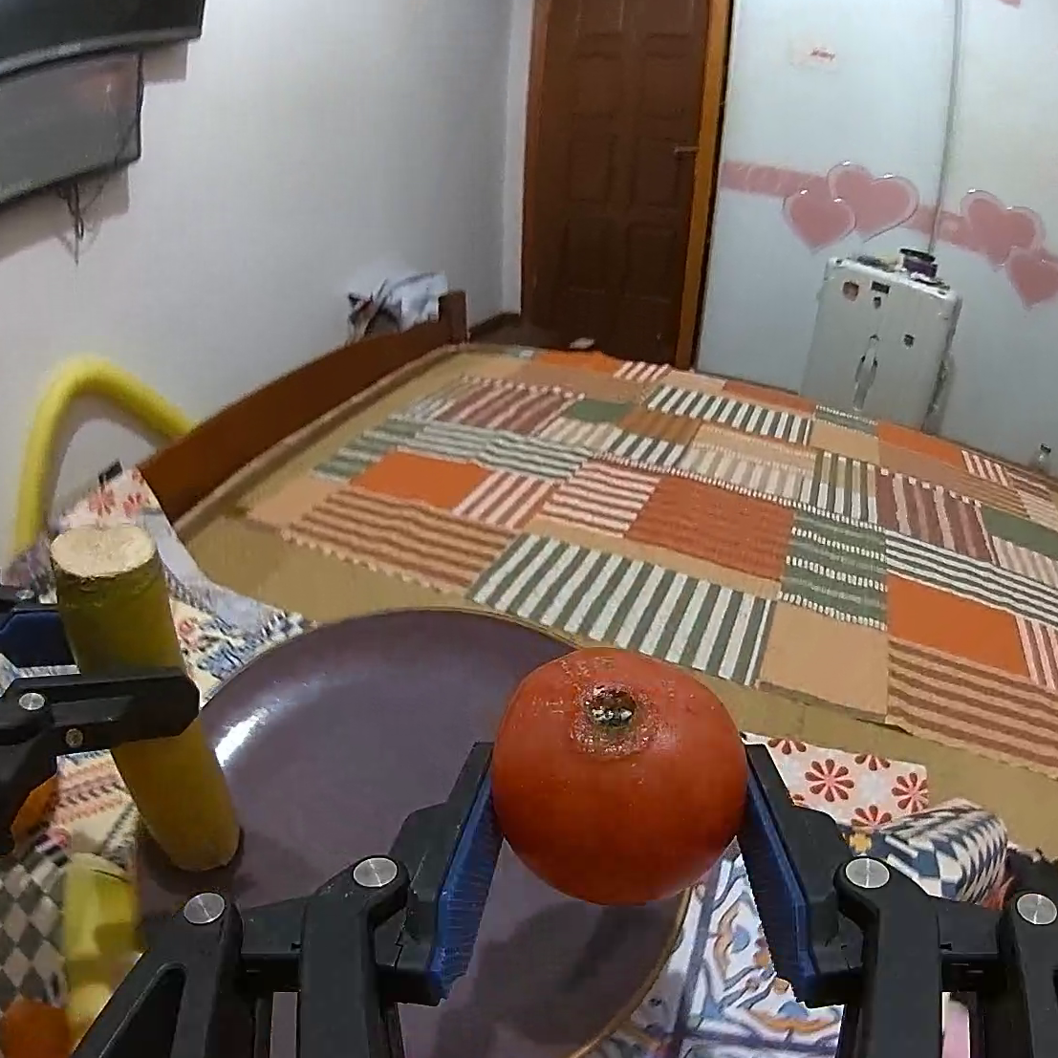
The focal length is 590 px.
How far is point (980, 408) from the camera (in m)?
1.583
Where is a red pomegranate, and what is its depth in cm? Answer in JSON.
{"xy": [617, 778], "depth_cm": 9.0}
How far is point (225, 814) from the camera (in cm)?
15.3
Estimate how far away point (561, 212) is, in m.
2.156
